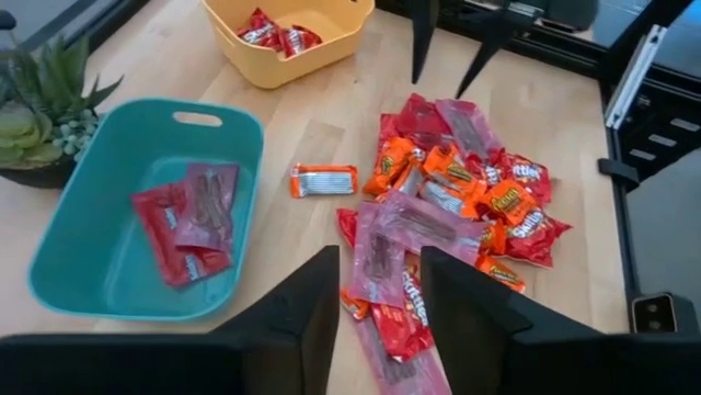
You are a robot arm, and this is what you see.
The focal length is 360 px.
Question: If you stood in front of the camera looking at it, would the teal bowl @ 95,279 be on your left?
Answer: No.

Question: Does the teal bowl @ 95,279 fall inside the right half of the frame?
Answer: No.

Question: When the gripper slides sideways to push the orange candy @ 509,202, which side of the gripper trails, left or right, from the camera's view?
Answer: Left.

